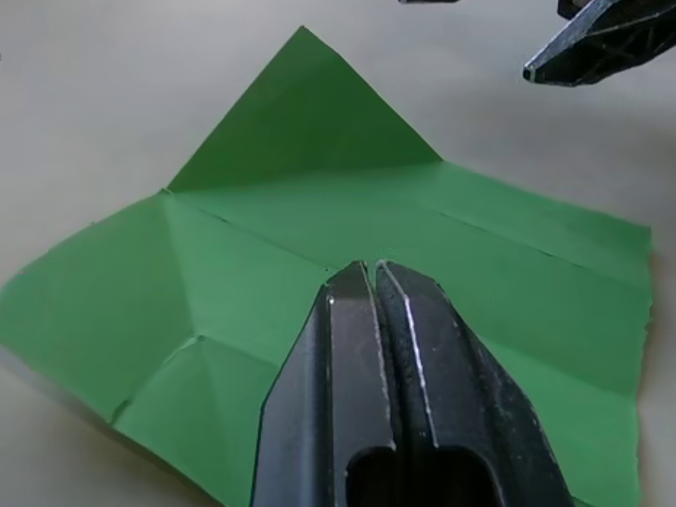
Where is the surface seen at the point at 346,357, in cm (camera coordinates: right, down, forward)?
(0.1, 1.2, 6.7)

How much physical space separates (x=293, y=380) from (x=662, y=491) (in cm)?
11.3

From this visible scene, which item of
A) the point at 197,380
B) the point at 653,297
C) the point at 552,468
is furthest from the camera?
the point at 653,297

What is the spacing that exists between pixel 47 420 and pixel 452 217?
0.416 feet

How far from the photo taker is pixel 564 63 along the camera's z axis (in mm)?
192

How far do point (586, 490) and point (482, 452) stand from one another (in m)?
0.090

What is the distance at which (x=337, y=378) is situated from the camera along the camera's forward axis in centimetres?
6.5

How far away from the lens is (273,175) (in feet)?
0.607

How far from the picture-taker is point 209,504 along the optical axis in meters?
0.116

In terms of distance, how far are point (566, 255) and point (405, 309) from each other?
0.390 ft

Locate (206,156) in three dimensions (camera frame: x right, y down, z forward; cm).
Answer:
(-4.1, -3.0, 17.8)

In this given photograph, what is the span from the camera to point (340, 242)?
172mm

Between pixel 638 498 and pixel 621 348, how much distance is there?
42 millimetres

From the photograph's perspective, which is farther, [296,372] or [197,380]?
[197,380]

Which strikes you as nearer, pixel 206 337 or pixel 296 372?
pixel 296 372

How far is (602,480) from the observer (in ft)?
0.440

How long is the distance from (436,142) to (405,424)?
17.1 centimetres

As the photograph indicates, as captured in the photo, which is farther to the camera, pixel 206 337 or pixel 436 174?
pixel 436 174

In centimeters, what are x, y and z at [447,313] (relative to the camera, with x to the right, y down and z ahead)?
(1.4, 0.8, 7.5)

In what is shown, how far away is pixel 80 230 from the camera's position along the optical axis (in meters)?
0.164

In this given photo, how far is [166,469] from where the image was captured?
0.392 ft

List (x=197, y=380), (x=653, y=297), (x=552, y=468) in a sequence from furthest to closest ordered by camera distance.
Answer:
(x=653, y=297), (x=197, y=380), (x=552, y=468)

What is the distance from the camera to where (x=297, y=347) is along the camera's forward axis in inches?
2.83
